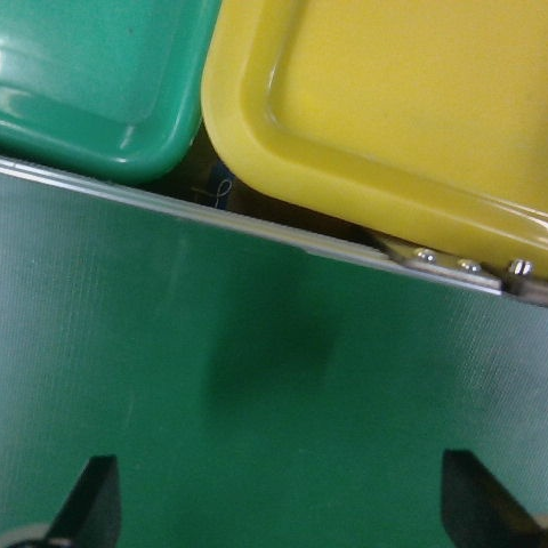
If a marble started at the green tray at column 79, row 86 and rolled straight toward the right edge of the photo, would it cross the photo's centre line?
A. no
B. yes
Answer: B
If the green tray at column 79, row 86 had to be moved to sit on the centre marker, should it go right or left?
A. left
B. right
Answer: B
